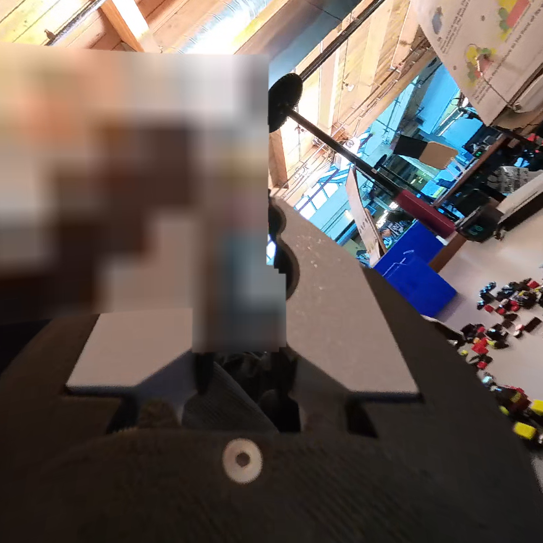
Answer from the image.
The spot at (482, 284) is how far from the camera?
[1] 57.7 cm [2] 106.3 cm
1

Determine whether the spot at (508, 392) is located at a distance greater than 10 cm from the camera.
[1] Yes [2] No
1

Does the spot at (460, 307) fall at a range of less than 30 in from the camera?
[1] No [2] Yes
2

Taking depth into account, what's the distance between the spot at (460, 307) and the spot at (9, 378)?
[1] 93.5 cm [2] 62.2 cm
2

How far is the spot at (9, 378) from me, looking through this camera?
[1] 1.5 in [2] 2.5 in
2

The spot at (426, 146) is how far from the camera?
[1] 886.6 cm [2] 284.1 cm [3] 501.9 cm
2

